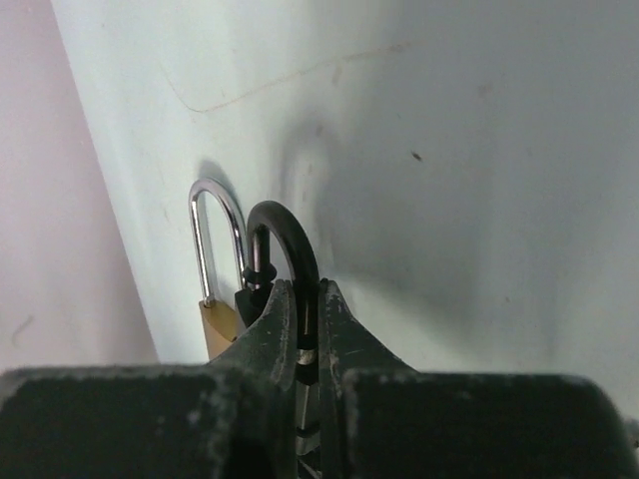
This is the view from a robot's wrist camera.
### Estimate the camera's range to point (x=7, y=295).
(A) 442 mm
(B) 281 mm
(A) 442 mm

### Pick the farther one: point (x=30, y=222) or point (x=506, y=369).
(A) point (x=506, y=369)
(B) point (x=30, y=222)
(B) point (x=30, y=222)

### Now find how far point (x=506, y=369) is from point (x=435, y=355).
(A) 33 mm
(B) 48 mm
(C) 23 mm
(C) 23 mm

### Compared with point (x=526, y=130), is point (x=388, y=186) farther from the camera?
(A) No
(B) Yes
(B) Yes

